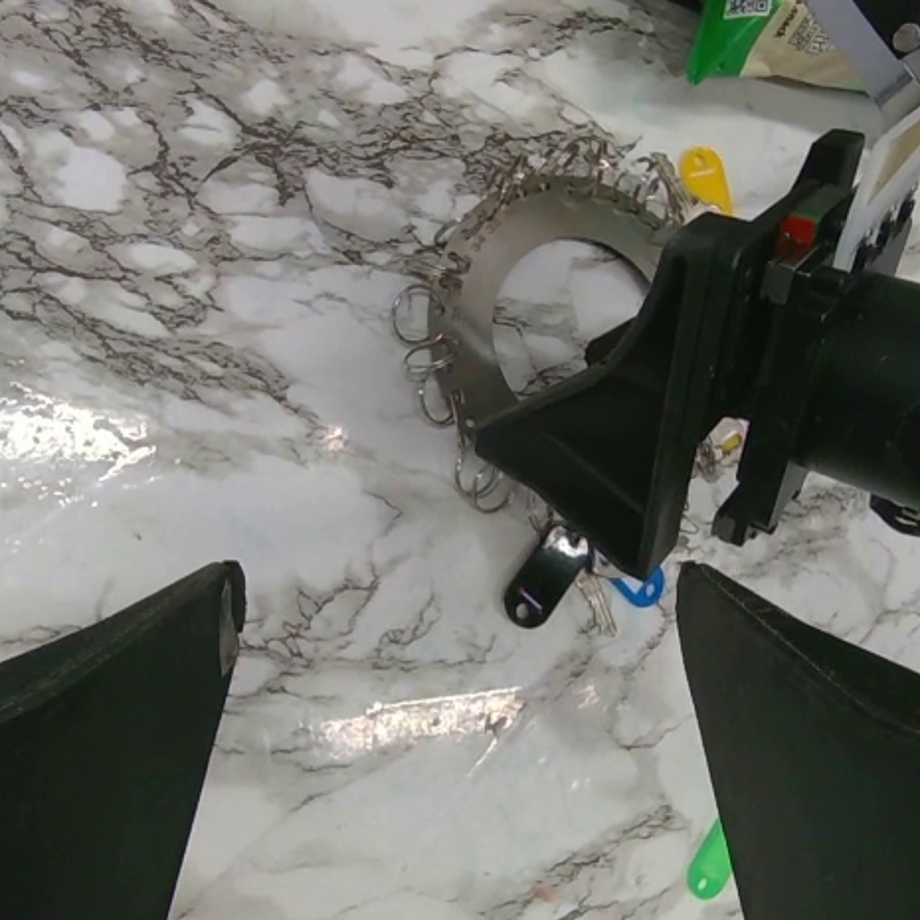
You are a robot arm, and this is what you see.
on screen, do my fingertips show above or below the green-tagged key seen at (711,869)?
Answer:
The fingertips appear above the green-tagged key seen at (711,869) in the picture.
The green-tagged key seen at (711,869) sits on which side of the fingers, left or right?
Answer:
The lateral correction needed for the green-tagged key seen at (711,869) is to the right.
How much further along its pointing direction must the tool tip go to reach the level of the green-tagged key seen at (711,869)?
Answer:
Projected onto the approach axis, the distance from the fingertips to the green-tagged key seen at (711,869) comes to 11 mm.
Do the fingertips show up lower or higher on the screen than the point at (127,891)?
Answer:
The fingertips are higher in the image.
